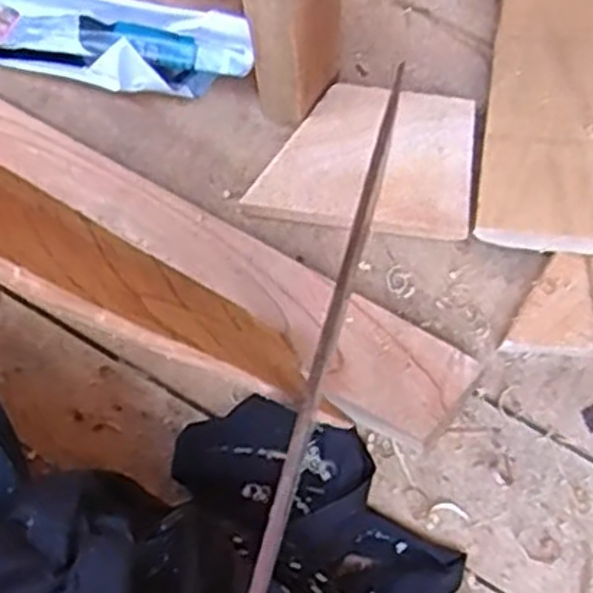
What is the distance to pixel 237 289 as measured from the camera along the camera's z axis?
1.620ft

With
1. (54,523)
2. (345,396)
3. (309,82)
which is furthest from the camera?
(309,82)

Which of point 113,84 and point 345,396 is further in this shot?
point 113,84

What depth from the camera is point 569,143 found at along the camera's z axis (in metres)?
0.516

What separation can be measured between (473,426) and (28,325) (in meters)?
0.274

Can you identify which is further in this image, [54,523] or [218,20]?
[218,20]

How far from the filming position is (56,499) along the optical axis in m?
0.331

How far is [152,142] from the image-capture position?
0.553 m

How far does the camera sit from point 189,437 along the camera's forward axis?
0.471 meters

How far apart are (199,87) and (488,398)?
272 millimetres

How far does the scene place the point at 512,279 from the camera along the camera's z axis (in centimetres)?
52.2

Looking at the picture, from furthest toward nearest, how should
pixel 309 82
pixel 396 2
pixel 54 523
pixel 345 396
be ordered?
pixel 396 2, pixel 309 82, pixel 345 396, pixel 54 523

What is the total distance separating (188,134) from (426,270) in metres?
0.177

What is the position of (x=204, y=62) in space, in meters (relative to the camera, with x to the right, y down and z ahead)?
(-0.057, -0.144, 0.530)

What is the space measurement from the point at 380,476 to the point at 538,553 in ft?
0.316

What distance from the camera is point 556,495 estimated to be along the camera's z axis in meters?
0.481

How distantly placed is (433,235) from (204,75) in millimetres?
184

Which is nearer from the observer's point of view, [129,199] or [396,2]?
[129,199]

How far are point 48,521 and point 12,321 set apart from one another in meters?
0.219

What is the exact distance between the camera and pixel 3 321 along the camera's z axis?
1.695ft

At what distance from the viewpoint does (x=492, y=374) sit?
0.501 m

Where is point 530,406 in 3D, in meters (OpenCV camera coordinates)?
(0.137, 0.064, 0.496)

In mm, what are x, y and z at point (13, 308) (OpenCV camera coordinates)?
(-174, 7, 519)
